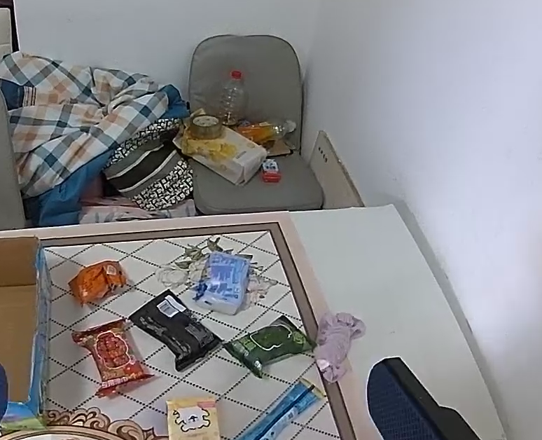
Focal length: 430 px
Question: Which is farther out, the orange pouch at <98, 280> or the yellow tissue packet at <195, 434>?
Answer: The orange pouch.

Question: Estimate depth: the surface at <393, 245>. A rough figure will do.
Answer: 86 centimetres.

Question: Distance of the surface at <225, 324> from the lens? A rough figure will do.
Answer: 65 centimetres.

